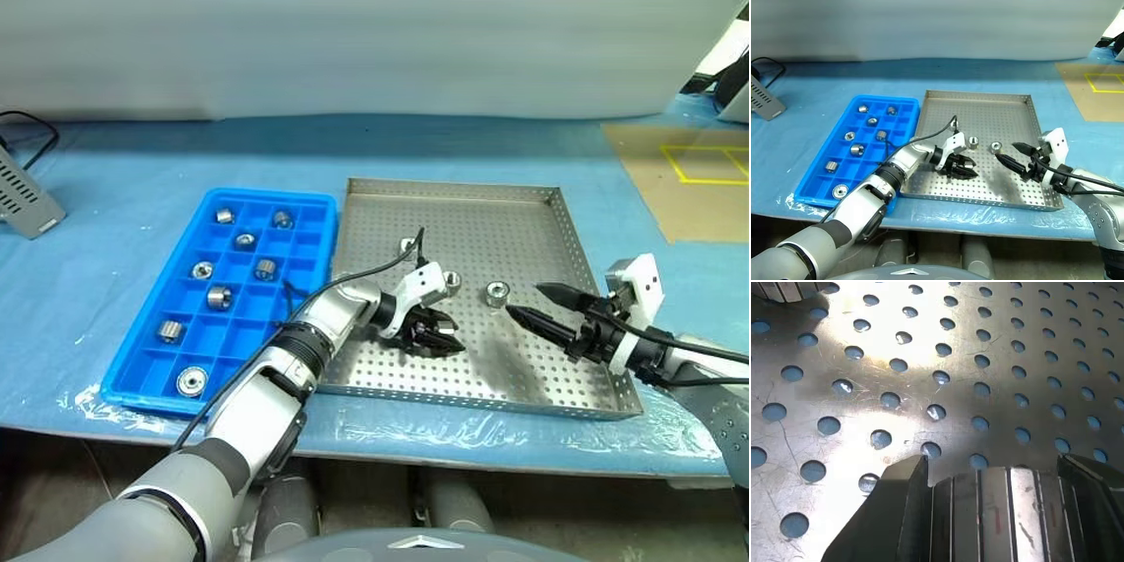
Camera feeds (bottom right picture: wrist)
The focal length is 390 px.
The distance of the surface at (853, 459) from the ribbed silver-grey metal roller at (1003, 531) is about six centimetres.
Between the ribbed silver-grey metal roller at (1003, 531) and the surface at (847, 350), the lens is nearest to the ribbed silver-grey metal roller at (1003, 531).
The vector from the surface at (1021, 369) to the surface at (847, 350) has a length of seven centimetres.
In this image, the depth of the surface at (1073, 291) is roughly twenty-two centimetres.
The real-world distance between the surface at (994, 393) and the surface at (753, 299) is approximately ten centimetres.
